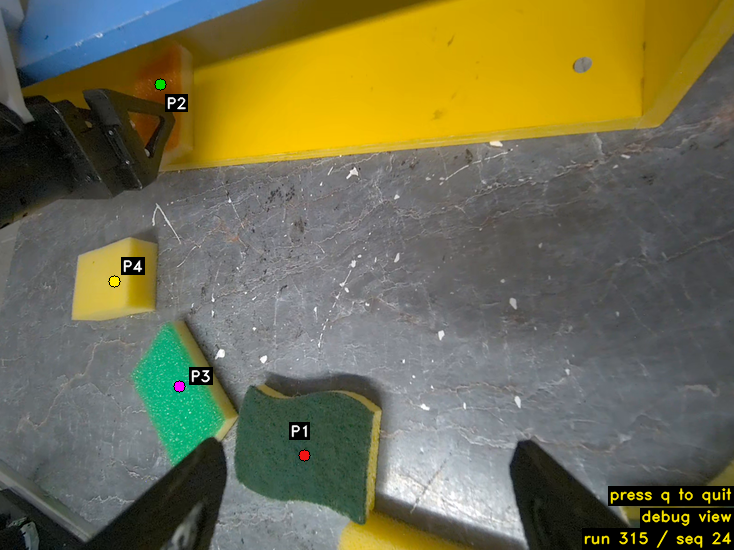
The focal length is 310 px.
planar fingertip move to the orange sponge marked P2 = 21.9 centimeters left, then 10.9 centimeters up.
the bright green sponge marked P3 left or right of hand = Left.
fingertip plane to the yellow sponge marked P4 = 23.1 centimeters.
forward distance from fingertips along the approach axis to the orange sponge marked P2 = 32.7 centimeters.
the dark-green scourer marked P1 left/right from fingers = 4.3 centimeters left.
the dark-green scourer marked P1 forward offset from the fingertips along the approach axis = 8.0 centimeters.
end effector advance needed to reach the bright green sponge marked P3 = 14.9 centimeters.
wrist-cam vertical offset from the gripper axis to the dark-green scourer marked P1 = 11.6 centimeters down.
